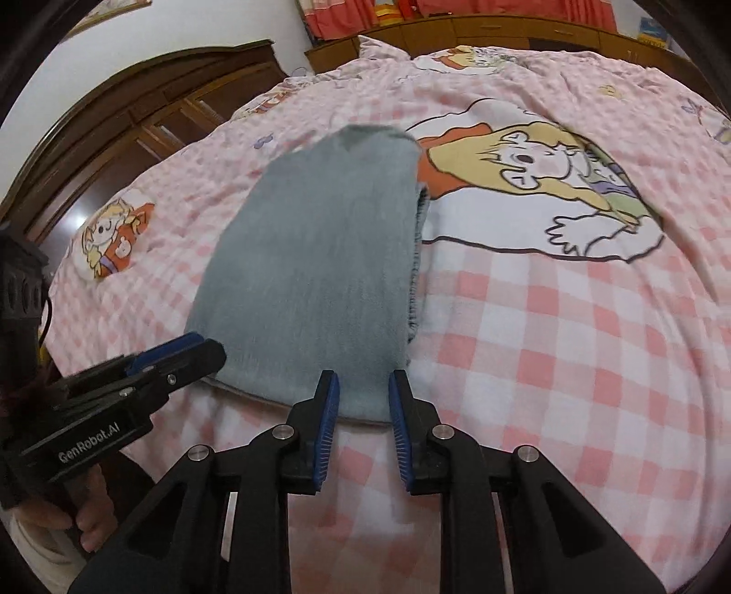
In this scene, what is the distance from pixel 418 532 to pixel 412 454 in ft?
0.189

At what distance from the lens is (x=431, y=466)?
2.72 inches

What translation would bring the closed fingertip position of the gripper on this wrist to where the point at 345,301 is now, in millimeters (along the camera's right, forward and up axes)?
(-11, 10, 39)

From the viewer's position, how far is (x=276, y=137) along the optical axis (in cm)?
43.0

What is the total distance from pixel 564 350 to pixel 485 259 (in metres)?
0.065

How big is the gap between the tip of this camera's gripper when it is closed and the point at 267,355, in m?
0.056

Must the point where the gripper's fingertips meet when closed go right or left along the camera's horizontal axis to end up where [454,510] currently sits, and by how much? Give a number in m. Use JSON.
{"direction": "right", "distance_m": 0.019}

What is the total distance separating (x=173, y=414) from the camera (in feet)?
0.581

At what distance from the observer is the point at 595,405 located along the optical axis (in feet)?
0.276

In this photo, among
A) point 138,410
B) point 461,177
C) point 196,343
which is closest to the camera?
point 138,410

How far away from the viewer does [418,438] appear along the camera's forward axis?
7.9cm

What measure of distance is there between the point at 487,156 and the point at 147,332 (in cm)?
36.4

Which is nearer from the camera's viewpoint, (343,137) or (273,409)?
(273,409)

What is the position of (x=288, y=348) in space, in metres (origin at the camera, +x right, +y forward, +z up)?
(-0.040, 0.140, -0.021)

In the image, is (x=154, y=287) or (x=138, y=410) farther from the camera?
(x=154, y=287)

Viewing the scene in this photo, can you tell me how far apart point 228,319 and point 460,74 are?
2.101ft

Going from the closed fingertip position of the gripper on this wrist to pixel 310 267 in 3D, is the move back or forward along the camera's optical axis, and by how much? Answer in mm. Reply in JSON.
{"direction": "forward", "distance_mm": 26}

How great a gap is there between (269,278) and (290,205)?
0.207ft

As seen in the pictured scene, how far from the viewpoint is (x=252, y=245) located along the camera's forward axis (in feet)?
0.592

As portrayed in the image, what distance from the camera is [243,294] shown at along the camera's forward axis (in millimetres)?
161

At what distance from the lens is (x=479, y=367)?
112mm

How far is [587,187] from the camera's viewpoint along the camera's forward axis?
159mm

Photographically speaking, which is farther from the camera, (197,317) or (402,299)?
(197,317)

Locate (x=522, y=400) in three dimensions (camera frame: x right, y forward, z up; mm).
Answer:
(65, 99, -39)

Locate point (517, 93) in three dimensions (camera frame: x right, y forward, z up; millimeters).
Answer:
(209, 261, 294)

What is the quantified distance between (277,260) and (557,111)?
358 mm

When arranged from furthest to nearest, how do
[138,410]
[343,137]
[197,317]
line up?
[343,137] > [197,317] > [138,410]
